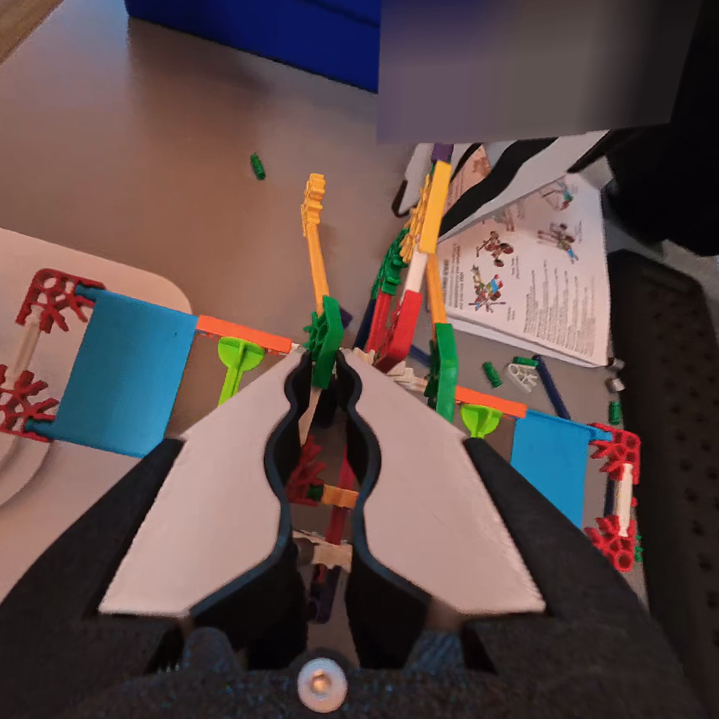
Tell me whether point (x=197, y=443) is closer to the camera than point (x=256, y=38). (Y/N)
Y
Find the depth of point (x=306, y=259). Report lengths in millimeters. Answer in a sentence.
In camera coordinates, point (x=306, y=259) has a depth of 303 millimetres.
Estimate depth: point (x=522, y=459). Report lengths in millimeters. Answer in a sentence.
The estimated depth of point (x=522, y=459) from the camera is 196 millimetres.
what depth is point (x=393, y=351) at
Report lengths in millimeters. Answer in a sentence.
The camera is separated from point (x=393, y=351) by 151 millimetres.
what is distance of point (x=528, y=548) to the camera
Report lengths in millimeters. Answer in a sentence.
From the lens, point (x=528, y=548) is about 71 millimetres away.
